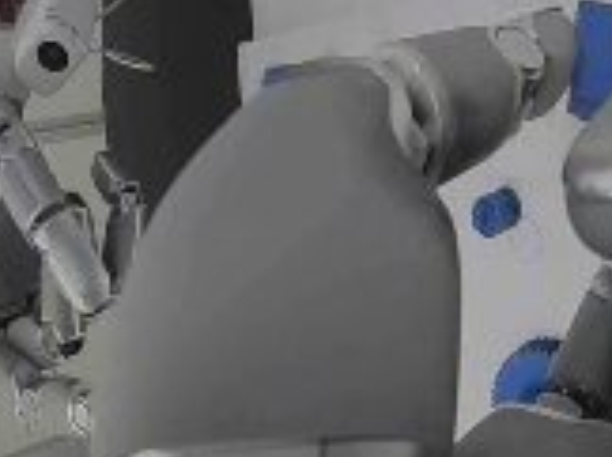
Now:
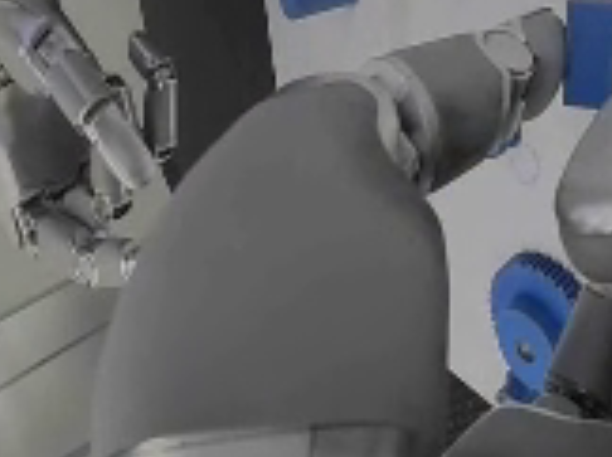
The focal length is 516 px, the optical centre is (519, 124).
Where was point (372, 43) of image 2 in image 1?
hidden
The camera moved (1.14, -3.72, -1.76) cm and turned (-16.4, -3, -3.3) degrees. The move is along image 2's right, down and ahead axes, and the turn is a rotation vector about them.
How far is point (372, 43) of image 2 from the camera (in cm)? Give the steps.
In image 1: hidden, so can't triangulate
Estimated depth: about 27.3 cm
